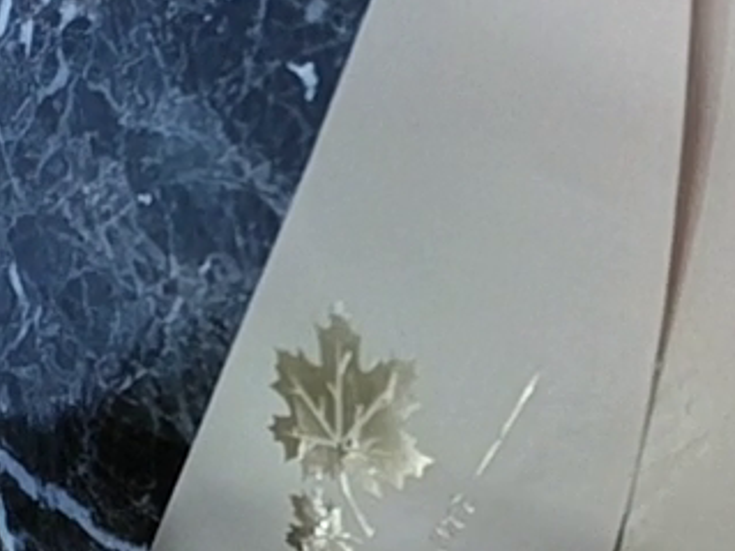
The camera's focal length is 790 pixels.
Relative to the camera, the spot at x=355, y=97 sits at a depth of 89 mm.
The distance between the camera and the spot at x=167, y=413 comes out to 114 mm.
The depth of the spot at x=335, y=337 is 91 mm.
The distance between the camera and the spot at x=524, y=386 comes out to 76 mm.
